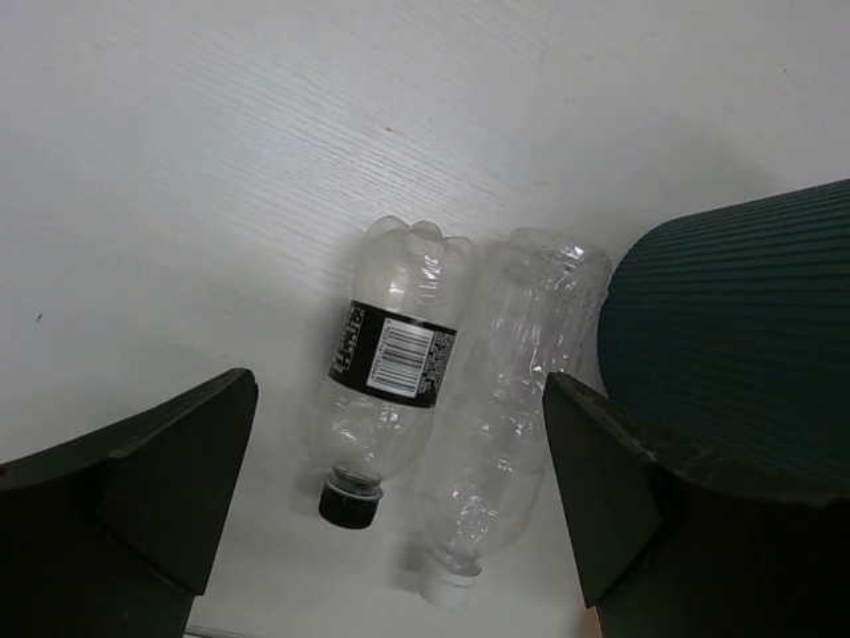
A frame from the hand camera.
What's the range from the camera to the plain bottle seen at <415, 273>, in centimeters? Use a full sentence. In camera coordinates, the plain bottle seen at <415, 273> has a depth of 24.6 centimeters.
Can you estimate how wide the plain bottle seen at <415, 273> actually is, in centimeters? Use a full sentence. The real-world width of the plain bottle seen at <415, 273> is close to 5.2 centimeters.
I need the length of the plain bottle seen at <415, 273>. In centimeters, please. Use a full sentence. The estimate for the length of the plain bottle seen at <415, 273> is 15.8 centimeters.
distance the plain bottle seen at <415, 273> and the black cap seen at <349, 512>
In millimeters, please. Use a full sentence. Taking depth into account, the plain bottle seen at <415, 273> and the black cap seen at <349, 512> are 122 millimeters apart.
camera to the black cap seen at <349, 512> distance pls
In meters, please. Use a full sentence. The black cap seen at <349, 512> appears at a camera distance of 0.259 meters.
